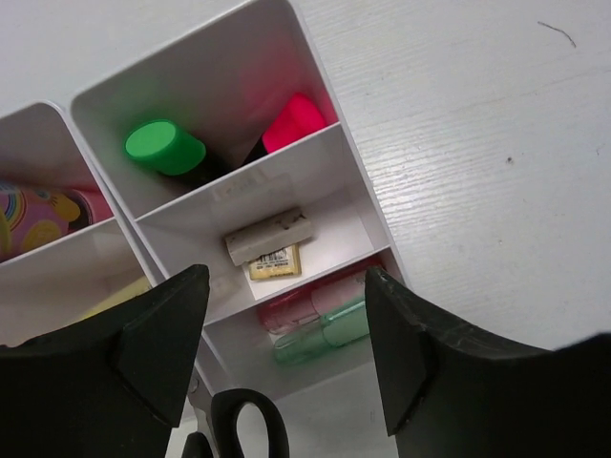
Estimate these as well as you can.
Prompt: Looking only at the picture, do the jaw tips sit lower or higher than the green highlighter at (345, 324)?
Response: higher

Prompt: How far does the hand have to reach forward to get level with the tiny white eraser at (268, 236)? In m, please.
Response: 0.066

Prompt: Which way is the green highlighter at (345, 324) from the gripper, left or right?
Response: right

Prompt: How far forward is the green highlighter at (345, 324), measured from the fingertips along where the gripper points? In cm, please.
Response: 2.2

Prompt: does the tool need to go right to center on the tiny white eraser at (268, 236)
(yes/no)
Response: no

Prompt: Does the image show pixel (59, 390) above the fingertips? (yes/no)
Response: no

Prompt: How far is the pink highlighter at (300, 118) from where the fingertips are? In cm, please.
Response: 8.3

